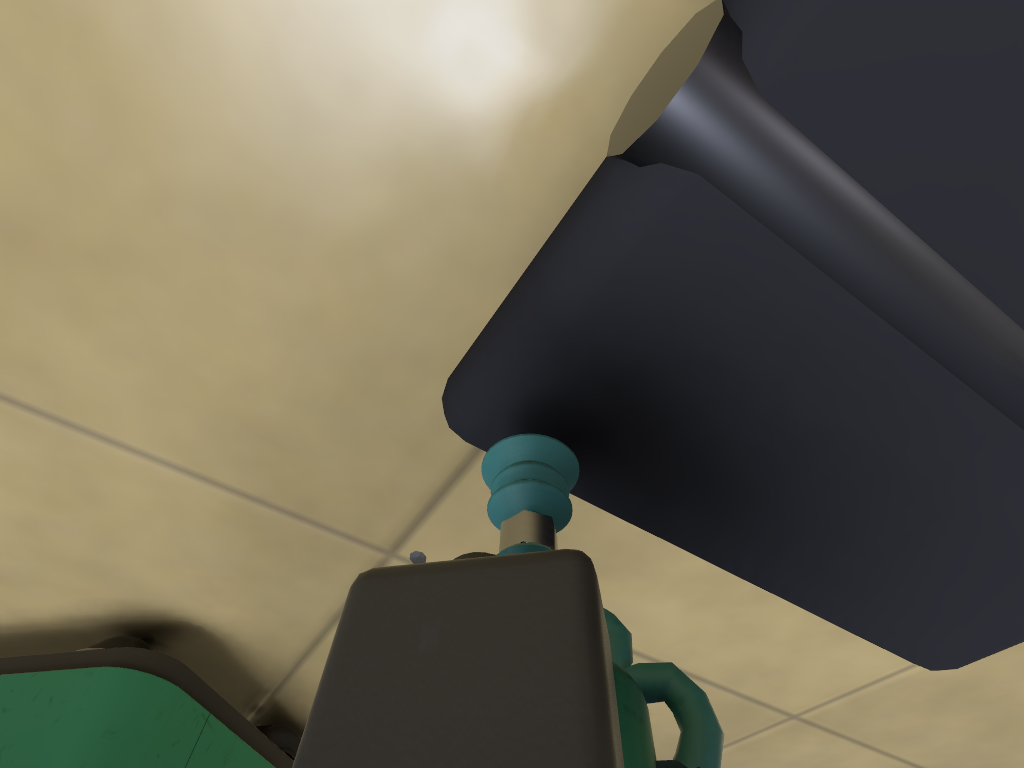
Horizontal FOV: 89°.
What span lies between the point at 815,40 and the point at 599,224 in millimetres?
51

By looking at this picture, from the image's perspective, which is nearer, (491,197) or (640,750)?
(640,750)

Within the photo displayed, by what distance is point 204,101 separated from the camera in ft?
0.806

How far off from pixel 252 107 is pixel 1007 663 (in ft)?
2.519

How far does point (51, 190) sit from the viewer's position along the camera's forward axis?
0.273m

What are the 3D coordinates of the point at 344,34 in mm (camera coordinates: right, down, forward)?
(-73, -152, 228)

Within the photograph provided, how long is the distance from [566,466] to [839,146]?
8.9cm

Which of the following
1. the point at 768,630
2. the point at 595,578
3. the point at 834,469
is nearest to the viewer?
the point at 595,578

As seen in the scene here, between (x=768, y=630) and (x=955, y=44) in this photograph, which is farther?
(x=768, y=630)

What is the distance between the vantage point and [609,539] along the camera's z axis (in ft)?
1.378

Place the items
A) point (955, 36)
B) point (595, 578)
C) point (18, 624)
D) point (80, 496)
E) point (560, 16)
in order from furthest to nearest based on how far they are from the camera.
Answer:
1. point (18, 624)
2. point (80, 496)
3. point (560, 16)
4. point (955, 36)
5. point (595, 578)

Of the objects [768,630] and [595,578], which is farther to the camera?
[768,630]

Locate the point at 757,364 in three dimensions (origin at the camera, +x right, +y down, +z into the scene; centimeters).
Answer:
(6.4, -0.5, 13.7)

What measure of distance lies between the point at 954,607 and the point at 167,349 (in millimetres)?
417

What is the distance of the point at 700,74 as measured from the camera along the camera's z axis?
98 mm

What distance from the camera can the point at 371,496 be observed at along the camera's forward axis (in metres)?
0.400

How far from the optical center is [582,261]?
12.5 cm

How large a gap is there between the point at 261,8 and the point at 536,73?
4.74 inches

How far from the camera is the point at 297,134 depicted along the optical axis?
0.253 m

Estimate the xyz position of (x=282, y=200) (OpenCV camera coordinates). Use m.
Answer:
(-0.119, -0.095, 0.271)

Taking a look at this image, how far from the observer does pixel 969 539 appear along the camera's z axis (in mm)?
174

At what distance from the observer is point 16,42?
0.234 meters

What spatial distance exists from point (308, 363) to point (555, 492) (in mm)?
256
